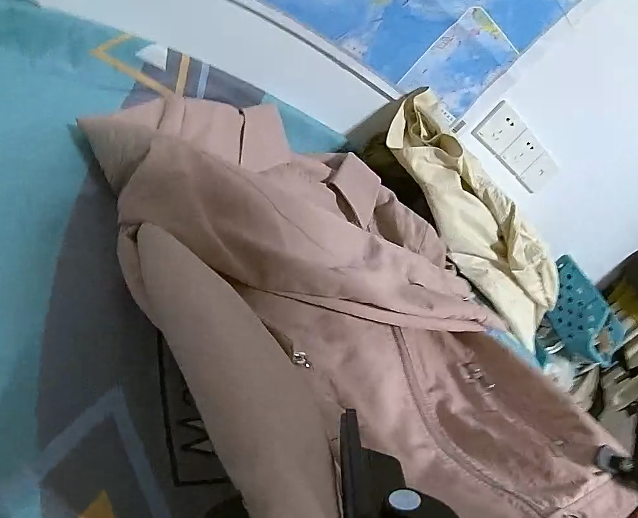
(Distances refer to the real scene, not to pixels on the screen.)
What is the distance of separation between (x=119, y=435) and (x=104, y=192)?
18.2 cm

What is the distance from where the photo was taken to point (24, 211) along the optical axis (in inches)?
8.11

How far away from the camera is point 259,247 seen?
0.769 ft

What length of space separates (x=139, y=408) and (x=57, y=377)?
0.046 meters

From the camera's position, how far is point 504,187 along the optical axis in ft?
2.435

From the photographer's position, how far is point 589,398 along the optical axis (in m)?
1.074

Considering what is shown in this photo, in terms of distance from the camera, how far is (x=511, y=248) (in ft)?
1.873

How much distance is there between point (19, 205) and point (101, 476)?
0.589ft

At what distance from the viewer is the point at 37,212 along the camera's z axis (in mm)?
212

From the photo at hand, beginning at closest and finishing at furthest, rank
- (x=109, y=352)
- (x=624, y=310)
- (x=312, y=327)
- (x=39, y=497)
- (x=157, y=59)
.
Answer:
(x=39, y=497), (x=109, y=352), (x=312, y=327), (x=157, y=59), (x=624, y=310)

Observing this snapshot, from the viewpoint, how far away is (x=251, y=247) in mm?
233

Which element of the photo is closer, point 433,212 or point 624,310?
point 433,212

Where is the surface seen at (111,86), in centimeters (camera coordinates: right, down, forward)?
(-25.2, -22.5, 41.4)

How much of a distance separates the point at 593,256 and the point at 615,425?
603mm

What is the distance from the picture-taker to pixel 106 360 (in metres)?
0.181

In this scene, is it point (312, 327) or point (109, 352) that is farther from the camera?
point (312, 327)

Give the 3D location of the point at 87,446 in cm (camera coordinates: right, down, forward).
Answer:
(-10.6, 8.0, 14.3)

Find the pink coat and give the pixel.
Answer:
(325, 301)
